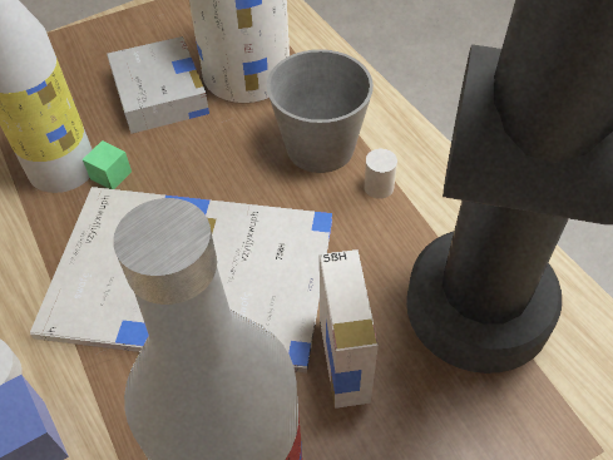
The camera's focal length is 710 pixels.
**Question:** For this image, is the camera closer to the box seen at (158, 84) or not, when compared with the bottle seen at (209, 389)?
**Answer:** no

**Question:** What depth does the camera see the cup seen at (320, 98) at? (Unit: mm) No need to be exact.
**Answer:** 650

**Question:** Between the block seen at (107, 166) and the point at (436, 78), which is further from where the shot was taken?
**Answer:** point at (436, 78)

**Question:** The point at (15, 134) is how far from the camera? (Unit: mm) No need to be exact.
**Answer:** 572

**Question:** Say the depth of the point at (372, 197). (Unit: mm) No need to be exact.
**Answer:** 617

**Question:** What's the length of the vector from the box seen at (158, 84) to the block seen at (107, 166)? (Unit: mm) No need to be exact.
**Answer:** 103

